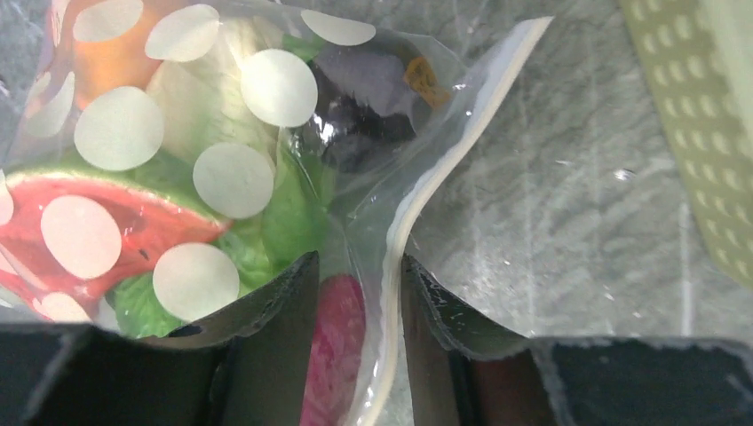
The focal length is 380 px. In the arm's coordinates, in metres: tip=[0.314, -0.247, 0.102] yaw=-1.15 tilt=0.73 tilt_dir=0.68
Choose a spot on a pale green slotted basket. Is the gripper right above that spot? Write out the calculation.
Pale green slotted basket: at (691, 35)
Going straight down, the gripper lands at: (373, 245)
Gap right in the image ~ 0.113 m
Gap up in the image ~ 0.083 m
Image right, in the arm's axes = (cos(yaw), sin(yaw)) = (cos(-1.15), sin(-1.15)) = (0.408, -0.913)
Image up, in the arm's axes = (-sin(yaw), cos(yaw)) = (0.913, 0.408)
Move = gap right * image right + gap up * image up = 0.113 * (0.408, -0.913) + 0.083 * (0.913, 0.408) = (0.122, -0.069) m
Target = tip + move = (0.314, -0.247) + (0.122, -0.069) = (0.436, -0.316) m
Distance to move = sqrt(0.122**2 + (-0.069)**2) = 0.140 m
Lined up (within 0.02 m)? 0.140 >= 0.02, so no
